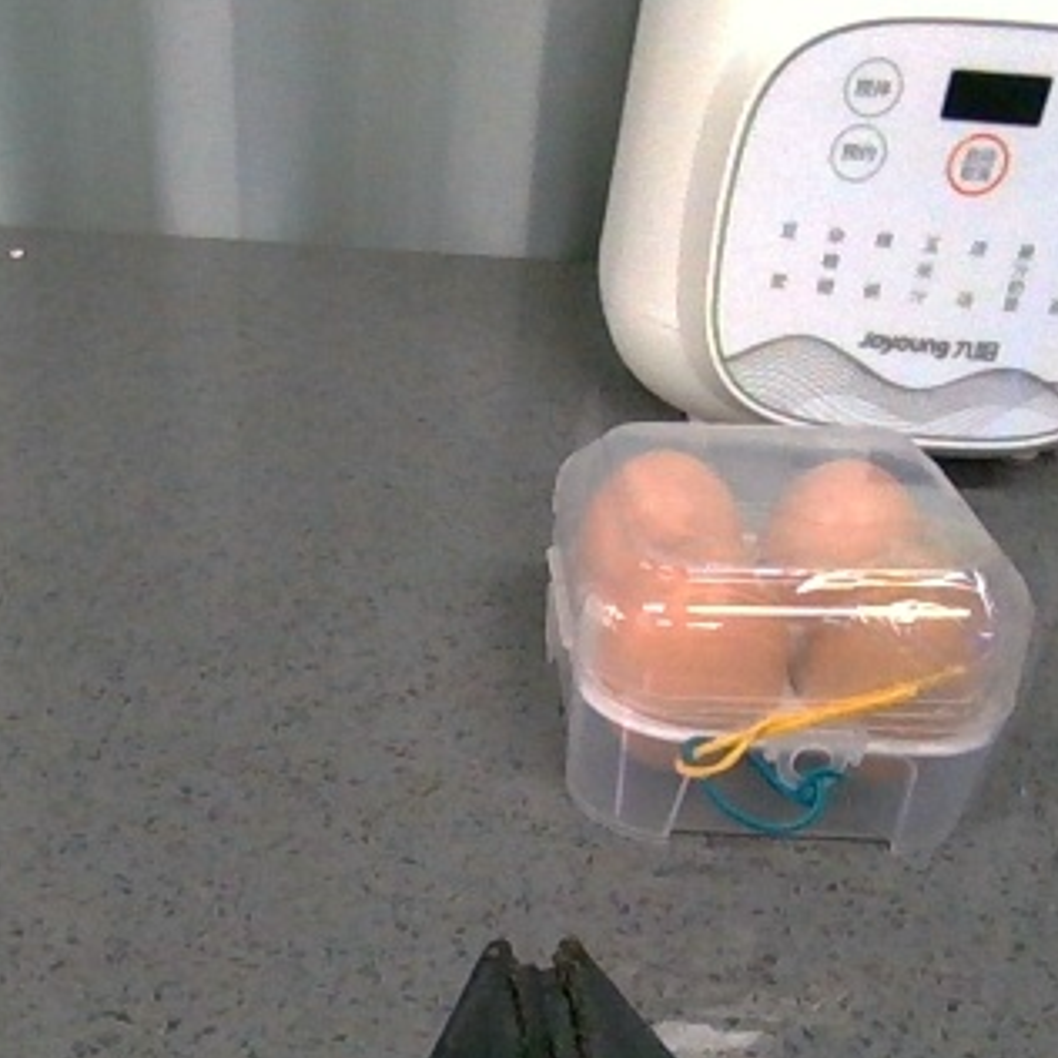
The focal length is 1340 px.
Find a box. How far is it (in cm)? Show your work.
Pixel: (785, 624)
Edges: (547, 625), (1025, 645)
Span in the image = √((1025 - 547)² + (645 - 625)²) = 478 px
Physical span ≈ 10.5 cm
Distance from the camera = focal length × physical span / span in the image = 1340 × 10.5 / 478 = 29.4 cm
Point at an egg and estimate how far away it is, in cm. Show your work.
Pixel: (845, 513)
Edges: (771, 515), (919, 515)
Span in the image = 919 - 771 = 148 px
Physical span ≈ 3.4 cm
Distance from the camera = focal length × physical span / span in the image = 1340 × 3.4 / 148 = 30.8 cm
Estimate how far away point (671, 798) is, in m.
0.303
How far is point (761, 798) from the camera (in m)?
0.304
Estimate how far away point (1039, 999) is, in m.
0.274
